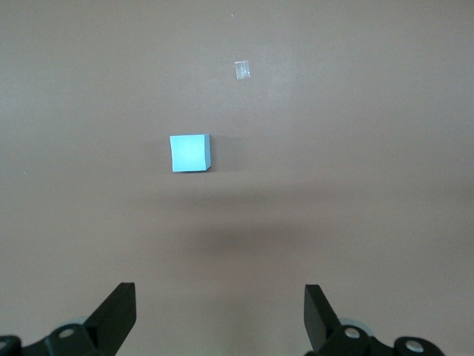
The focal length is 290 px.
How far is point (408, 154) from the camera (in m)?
0.532
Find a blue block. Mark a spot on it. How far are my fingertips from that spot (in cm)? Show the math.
Where the fingertips would meet: at (221, 289), depth ≈ 16.4 cm
Blue block: at (189, 148), depth ≈ 49.7 cm
Ahead = object depth − fingertip depth = 49.7 − 16.4 = 33.3 cm
Right of the fingertips ≈ -7.5 cm
Down from the fingertips ≈ -11.8 cm
Straight-line distance = √(ahead² + right² + down²) = √(33.3² + (-7.5)² + (-11.8)²) = 36.1 cm
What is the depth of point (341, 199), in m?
0.556
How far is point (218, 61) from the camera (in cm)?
51.4
